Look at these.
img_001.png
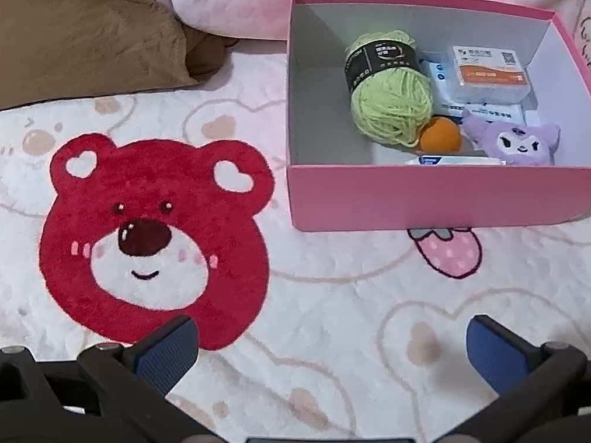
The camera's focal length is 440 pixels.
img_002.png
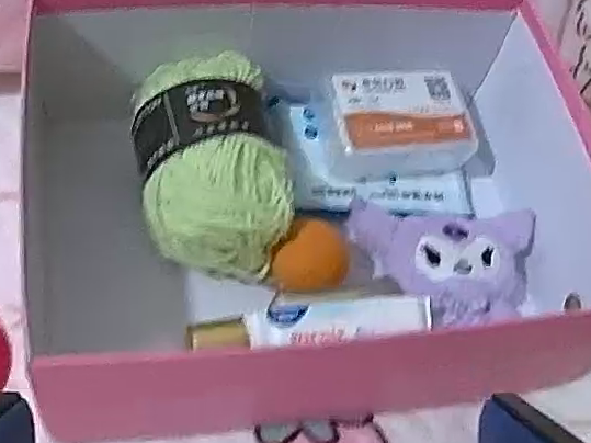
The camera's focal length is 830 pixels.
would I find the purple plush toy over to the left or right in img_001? right
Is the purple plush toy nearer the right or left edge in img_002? right
